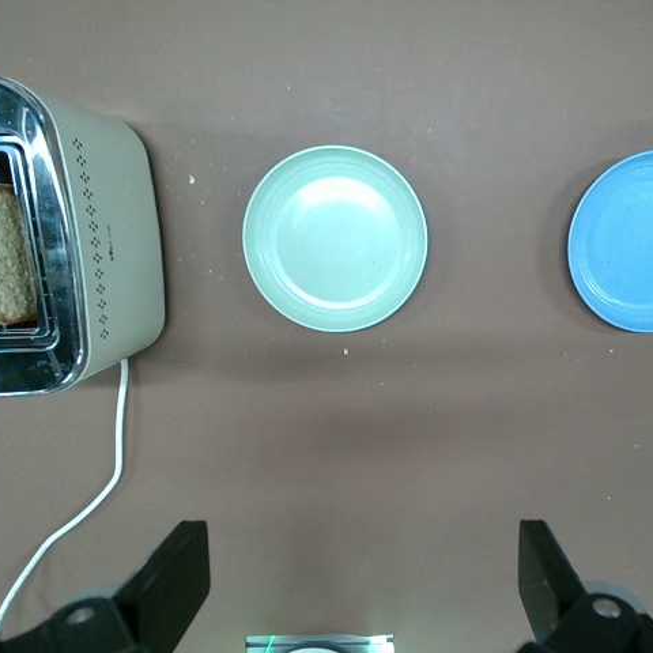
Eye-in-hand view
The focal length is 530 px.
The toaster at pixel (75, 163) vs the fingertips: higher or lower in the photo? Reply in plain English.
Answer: In the photo, the toaster at pixel (75, 163) appears higher than the fingertips.
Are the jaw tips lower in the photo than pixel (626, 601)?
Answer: No.
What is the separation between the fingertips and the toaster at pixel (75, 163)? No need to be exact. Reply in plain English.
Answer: From the end effector fingertips to the toaster it is 41 cm.
